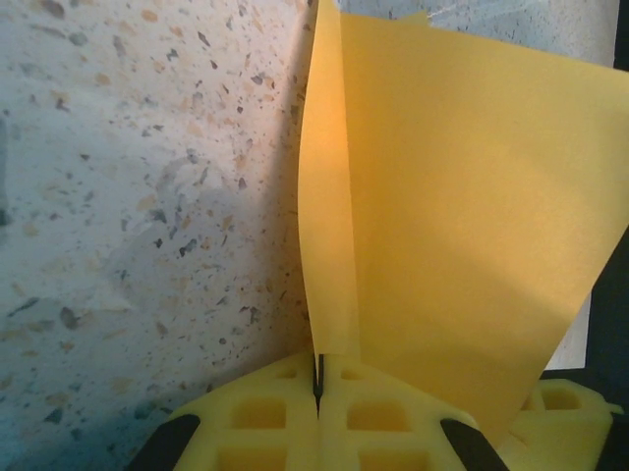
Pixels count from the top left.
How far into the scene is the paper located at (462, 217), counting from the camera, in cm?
9.8 cm
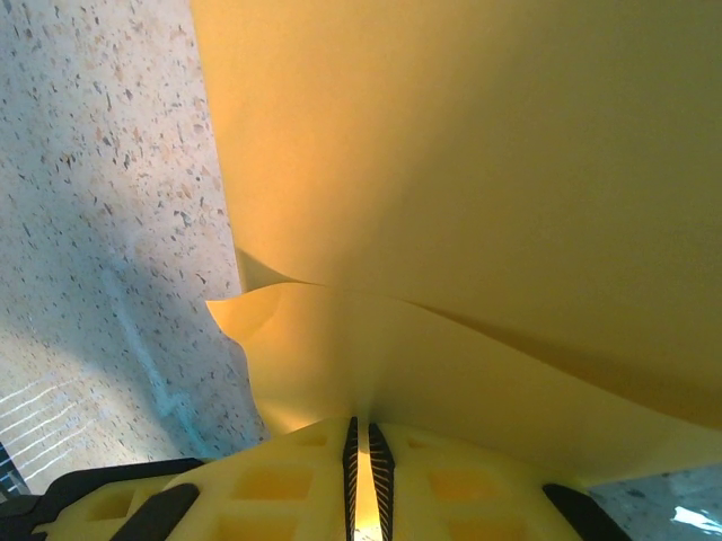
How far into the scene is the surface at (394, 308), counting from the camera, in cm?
7.4 cm
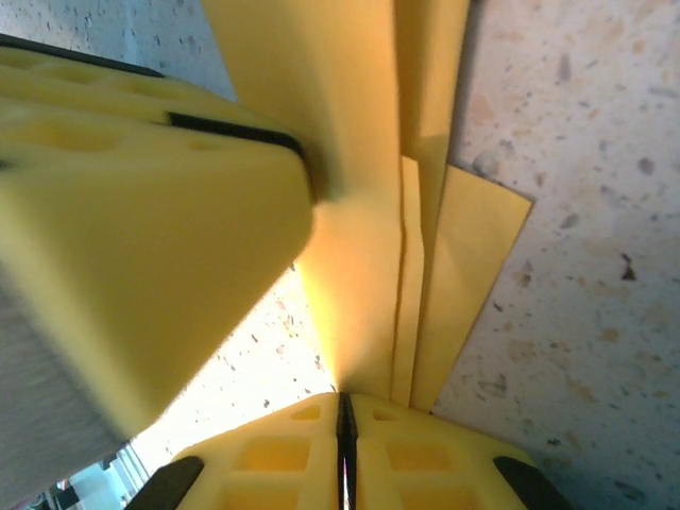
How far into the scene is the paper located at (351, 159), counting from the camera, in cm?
6.5 cm
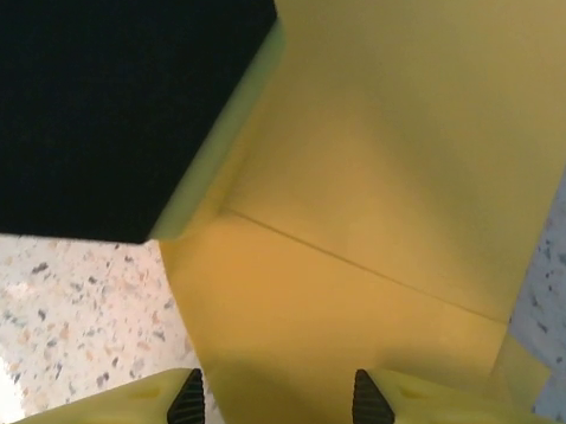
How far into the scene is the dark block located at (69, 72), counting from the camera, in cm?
4.2 cm
